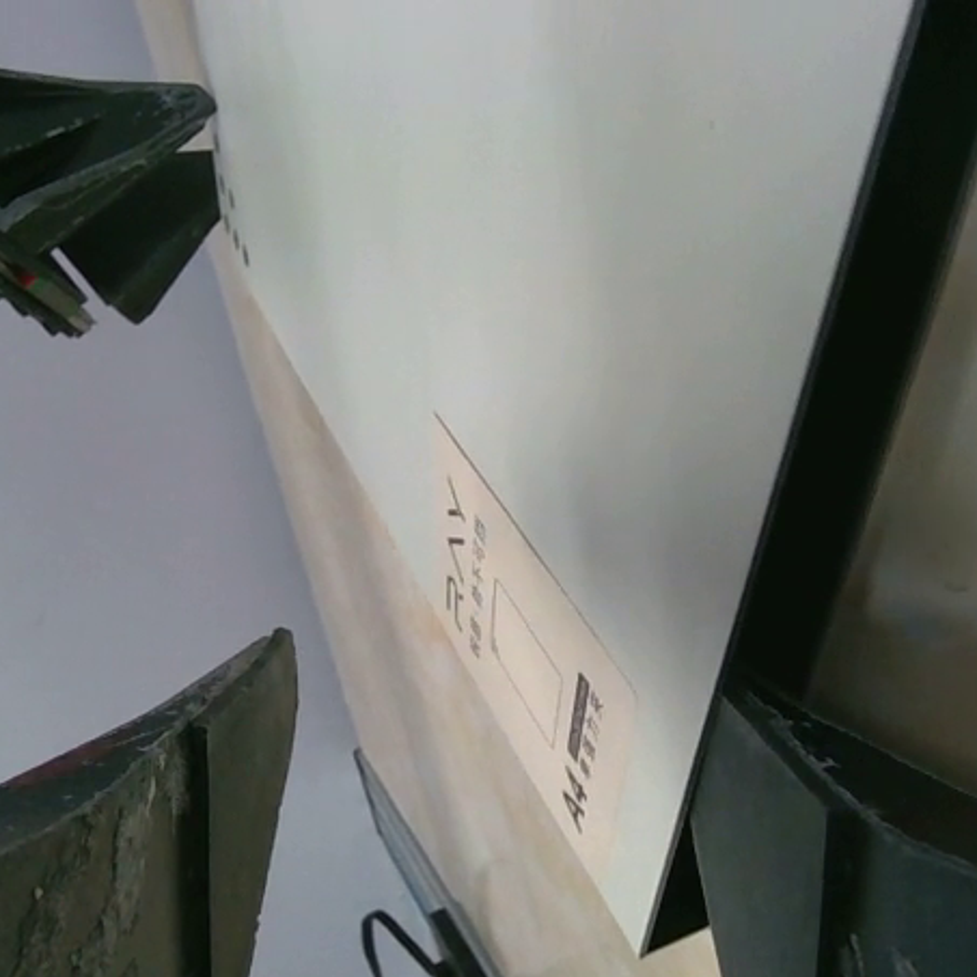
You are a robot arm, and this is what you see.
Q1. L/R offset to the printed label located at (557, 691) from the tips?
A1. Right by 0.013 meters

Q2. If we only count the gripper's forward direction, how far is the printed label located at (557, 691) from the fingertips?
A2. 0.005 meters

